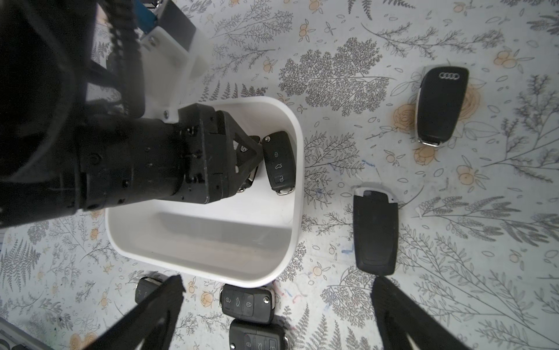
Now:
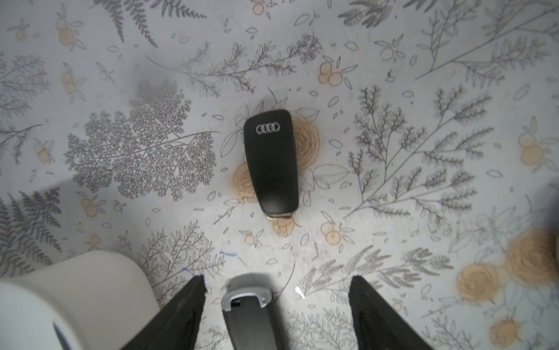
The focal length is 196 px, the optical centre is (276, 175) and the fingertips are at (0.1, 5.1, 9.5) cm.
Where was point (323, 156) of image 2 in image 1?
[478, 115]
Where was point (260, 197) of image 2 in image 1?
[420, 125]
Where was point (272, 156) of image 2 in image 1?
[443, 98]
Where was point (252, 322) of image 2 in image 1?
[379, 211]
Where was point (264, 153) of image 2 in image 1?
[438, 95]
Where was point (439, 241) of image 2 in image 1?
out of view
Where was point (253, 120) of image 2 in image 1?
[437, 69]
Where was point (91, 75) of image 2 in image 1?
[319, 28]
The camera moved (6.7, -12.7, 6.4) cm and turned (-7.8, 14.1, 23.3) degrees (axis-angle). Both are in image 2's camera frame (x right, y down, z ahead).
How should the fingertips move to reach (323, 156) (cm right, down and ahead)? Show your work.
Match in image 1: (478, 115)
Lens distortion: small
Without the rotation = (478, 115) rotated by (7.8, -14.1, -23.3) degrees = (370, 39)
Shift in y = 39 − 156 = -117 px
Pixels from centre = 39 − 175 = -136 px
Depth = (focal length × move down − pixels from centre × move ahead) / shift = (196 × (-12.7) − (-136) × 6.4) / (-117) = (-2489.2 − (-870.4)) / (-117) = -1618.8 / (-117) = 13.8 cm
Right of the camera = (x − centre x) × depth / focal length = (323 − 276) × 13.8 / 196 = 3.3 cm
Down from the camera = (y − centre y) × depth / focal length = (156 − 175) × 13.8 / 196 = -1.3 cm
Offset = (right, down, depth) − fingertips = (3.3, -1.3, 13.8) − (0.1, 5.1, 9.5) = (3.2, -6.4, 4.3) cm
Would the fingertips close on that exact spot? no
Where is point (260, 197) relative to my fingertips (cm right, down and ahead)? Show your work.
Match in image 1: (420, 125)
Lens distortion: small
Without the rotation = (420, 125) rotated by (7.8, -14.1, -23.3) degrees = (330, 63)
Shift in y = 63 − 197 = -134 px
Pixels from centre = 63 − 175 = -112 px
Depth = (focal length × move down − pixels from centre × move ahead) / shift = (196 × (-12.7) − (-112) × 6.4) / (-134) = (-2489.2 − (-716.8)) / (-134) = -1772.4 / (-134) = 13.2 cm
Right of the camera = (x − centre x) × depth / focal length = (260 − 276) × 13.2 / 196 = -1.1 cm
Down from the camera = (y − centre y) × depth / focal length = (197 − 175) × 13.2 / 196 = 1.5 cm
Offset = (right, down, depth) − fingertips = (-1.1, 1.5, 13.2) − (0.1, 5.1, 9.5) = (-1.2, -3.6, 3.7) cm
Would the fingertips close on that exact spot? no
